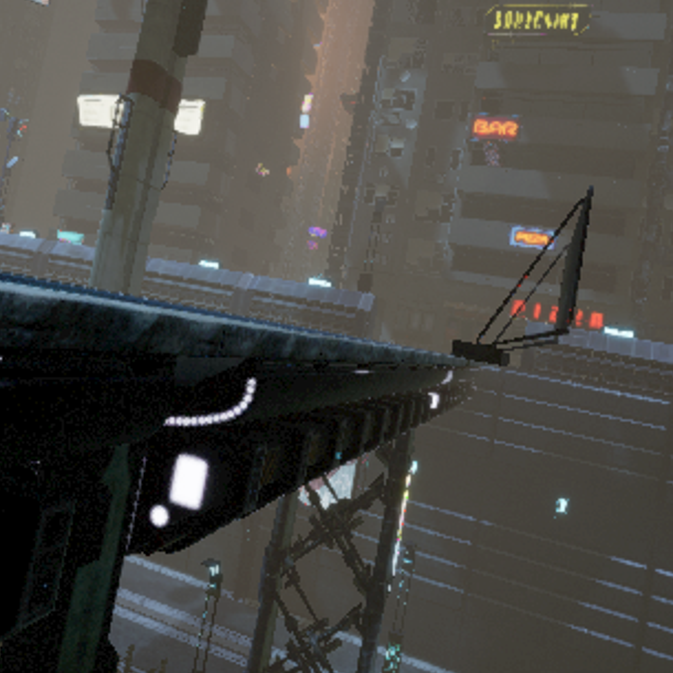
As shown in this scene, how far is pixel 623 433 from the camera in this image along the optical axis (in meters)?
28.8

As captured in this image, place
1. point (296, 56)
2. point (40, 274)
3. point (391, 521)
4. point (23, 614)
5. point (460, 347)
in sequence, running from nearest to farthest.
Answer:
point (23, 614) < point (460, 347) < point (391, 521) < point (40, 274) < point (296, 56)

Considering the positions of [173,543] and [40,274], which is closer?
[173,543]

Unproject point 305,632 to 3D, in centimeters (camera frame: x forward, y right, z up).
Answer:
(1864, -92, -729)

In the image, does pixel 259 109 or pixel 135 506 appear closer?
pixel 135 506

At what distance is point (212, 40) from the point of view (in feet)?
152

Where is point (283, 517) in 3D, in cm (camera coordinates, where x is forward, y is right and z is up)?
(1792, -142, -437)

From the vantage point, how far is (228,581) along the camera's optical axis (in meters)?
32.6

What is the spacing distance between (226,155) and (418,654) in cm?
3367

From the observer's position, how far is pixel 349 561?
57.2 ft

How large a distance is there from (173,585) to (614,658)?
17.3m

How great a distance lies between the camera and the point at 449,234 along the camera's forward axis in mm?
40117

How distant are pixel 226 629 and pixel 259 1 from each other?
41877 mm

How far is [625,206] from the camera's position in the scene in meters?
38.0

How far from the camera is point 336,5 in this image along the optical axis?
7547 centimetres

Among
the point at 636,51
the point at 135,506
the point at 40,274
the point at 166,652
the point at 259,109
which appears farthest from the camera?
the point at 259,109

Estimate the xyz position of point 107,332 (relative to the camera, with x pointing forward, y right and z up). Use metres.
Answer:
(1.69, -0.57, 0.01)

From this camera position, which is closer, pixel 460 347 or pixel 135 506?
pixel 135 506

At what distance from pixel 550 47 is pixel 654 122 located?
7.10m

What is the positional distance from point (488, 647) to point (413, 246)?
2233cm

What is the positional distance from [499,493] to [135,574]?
52.2ft

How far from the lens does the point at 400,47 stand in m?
42.8

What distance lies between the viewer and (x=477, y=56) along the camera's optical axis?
43109 mm
